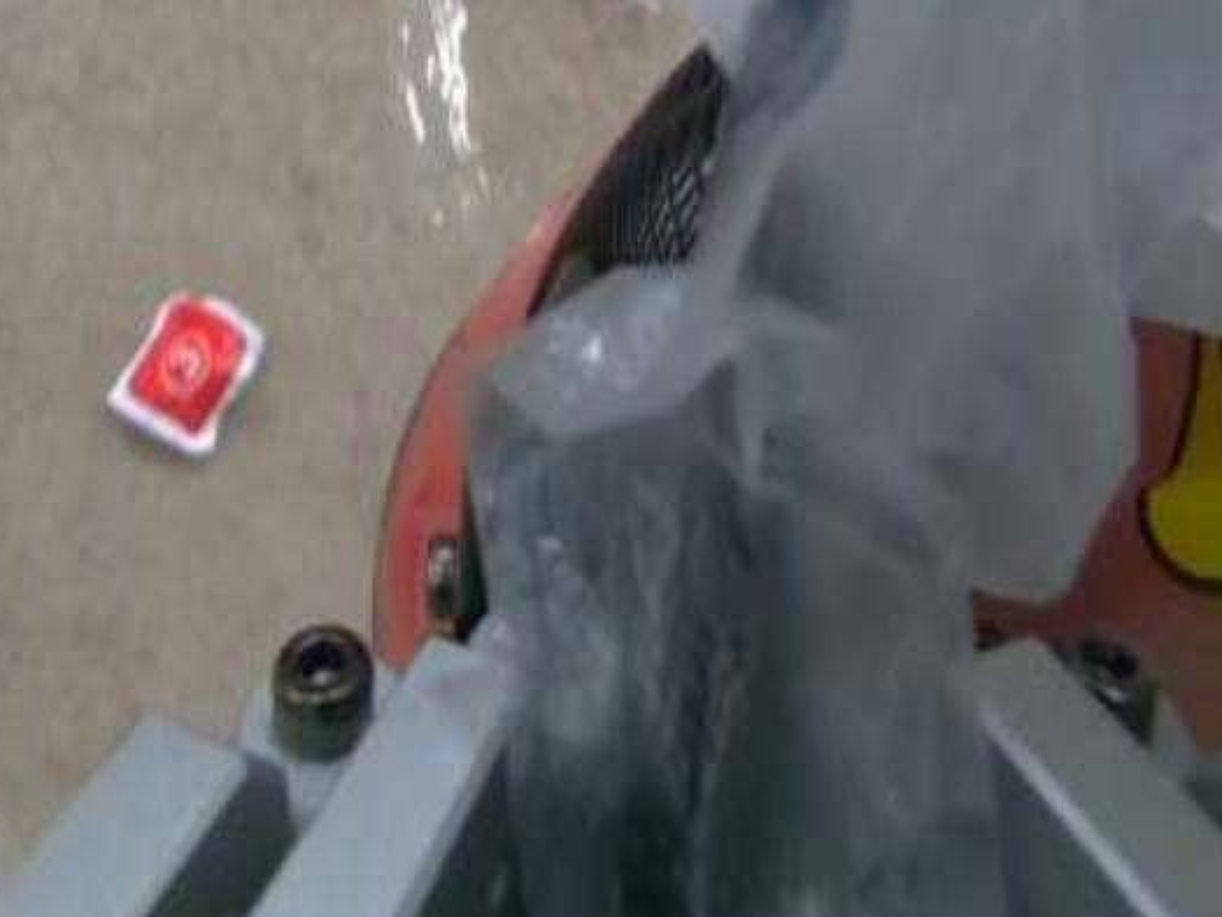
**Question:** gripper aperture needed for the small red square sachet?
**Answer:** Something like 41 mm.

**Question:** i need the depth for the small red square sachet
**Answer:** Approximately 473 mm.

